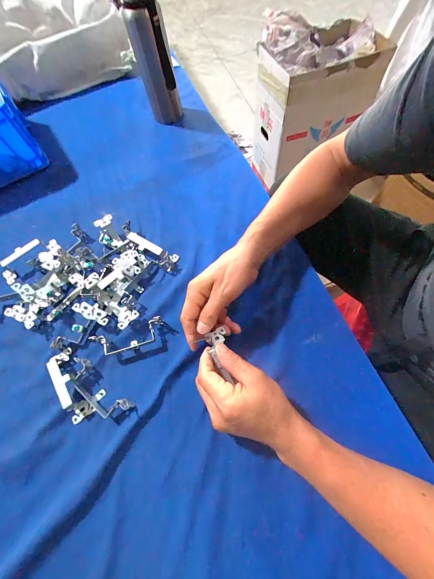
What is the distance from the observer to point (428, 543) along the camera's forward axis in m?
0.200

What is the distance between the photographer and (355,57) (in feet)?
2.504

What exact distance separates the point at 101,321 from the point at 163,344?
0.324 feet

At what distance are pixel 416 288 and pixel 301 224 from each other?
0.749 ft

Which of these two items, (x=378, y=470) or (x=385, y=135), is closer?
(x=378, y=470)

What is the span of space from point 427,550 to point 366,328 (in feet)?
1.309

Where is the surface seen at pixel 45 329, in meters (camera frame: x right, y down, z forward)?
(-0.275, 0.063, 0.368)

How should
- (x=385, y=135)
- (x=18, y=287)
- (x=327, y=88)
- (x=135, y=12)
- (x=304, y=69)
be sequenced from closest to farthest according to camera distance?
(x=385, y=135) < (x=18, y=287) < (x=135, y=12) < (x=327, y=88) < (x=304, y=69)

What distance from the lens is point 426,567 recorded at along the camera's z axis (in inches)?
7.73

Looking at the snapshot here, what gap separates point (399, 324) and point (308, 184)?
11.55 inches

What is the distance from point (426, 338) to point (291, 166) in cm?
88.4

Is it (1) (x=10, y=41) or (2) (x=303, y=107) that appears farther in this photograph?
(2) (x=303, y=107)

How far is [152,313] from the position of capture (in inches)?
14.39

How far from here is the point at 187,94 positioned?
23.79 inches

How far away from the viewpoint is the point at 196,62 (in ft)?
5.887

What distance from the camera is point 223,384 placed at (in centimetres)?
25.0

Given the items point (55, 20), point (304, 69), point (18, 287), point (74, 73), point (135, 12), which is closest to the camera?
point (18, 287)

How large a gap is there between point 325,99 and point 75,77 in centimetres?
80.4

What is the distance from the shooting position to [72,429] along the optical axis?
311mm

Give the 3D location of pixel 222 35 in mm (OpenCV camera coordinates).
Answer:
(42, -2016, 1830)

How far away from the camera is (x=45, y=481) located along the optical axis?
0.283 m

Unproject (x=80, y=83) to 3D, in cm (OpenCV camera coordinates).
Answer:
(-39.2, -58.9, 66.0)

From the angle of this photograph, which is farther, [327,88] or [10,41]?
[327,88]
